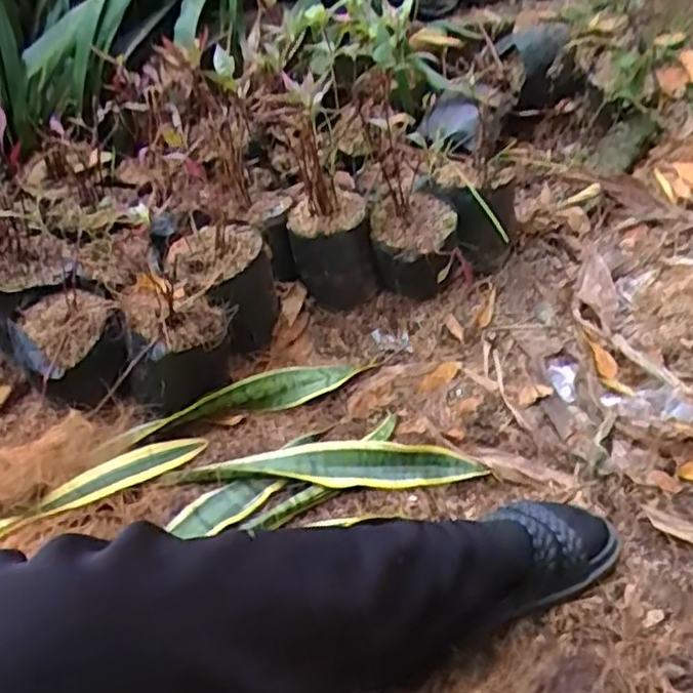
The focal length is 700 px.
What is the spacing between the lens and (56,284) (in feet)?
2.599

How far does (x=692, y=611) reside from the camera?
0.614m

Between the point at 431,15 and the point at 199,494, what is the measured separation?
78.9 centimetres

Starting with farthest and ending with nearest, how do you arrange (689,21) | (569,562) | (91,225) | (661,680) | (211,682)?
(689,21) → (91,225) → (569,562) → (661,680) → (211,682)

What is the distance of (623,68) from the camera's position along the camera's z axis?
3.082 feet

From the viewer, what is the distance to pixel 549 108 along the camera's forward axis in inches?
40.66

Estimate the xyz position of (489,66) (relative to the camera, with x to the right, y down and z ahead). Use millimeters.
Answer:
(208, -408, 1019)

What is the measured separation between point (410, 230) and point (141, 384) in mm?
356

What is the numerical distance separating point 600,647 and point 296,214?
22.42 inches

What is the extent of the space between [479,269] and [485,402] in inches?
7.68

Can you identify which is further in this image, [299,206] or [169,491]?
[299,206]

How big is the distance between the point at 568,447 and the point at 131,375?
475 millimetres

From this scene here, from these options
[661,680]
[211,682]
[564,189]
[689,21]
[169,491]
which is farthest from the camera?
[689,21]

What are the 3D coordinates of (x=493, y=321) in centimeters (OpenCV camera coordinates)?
(18.6, -3.2, 88.4)

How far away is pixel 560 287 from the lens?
2.943 feet

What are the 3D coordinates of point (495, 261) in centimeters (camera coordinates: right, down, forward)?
(19.7, -11.2, 92.7)

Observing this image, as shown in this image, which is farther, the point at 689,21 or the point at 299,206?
the point at 689,21

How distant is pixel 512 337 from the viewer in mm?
868

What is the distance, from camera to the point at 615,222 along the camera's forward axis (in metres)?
0.939

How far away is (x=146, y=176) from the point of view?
0.891 meters

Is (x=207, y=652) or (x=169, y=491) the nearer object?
(x=207, y=652)

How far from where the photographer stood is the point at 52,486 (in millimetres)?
678

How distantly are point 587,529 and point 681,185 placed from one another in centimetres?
53.7
